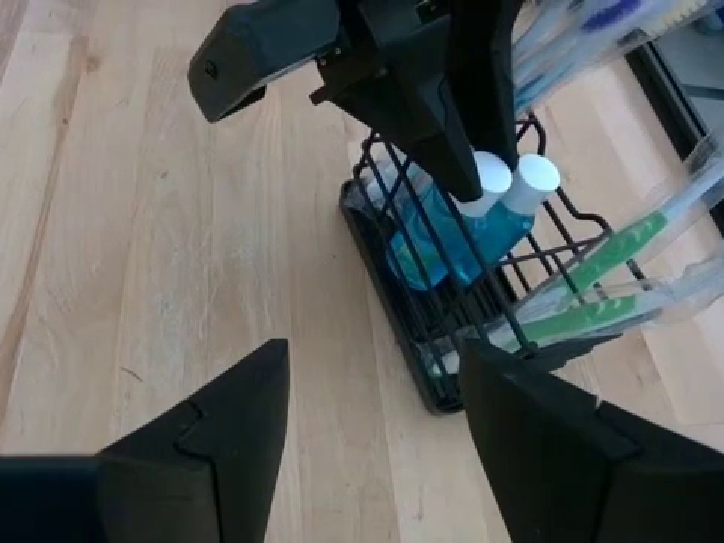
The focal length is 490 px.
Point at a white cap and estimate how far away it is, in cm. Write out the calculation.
Position in the image: (537, 174)
Edges: (520, 215), (545, 158)
Apparent size = √((545 - 520)² + (215 - 158)²) = 62 px
True size ≈ 2.9 cm
Distance = focal length × true size / apparent size = 490 × 2.9 / 62 = 22.9 cm
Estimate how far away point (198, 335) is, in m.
0.264
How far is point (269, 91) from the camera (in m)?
0.364
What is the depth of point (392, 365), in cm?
27.7
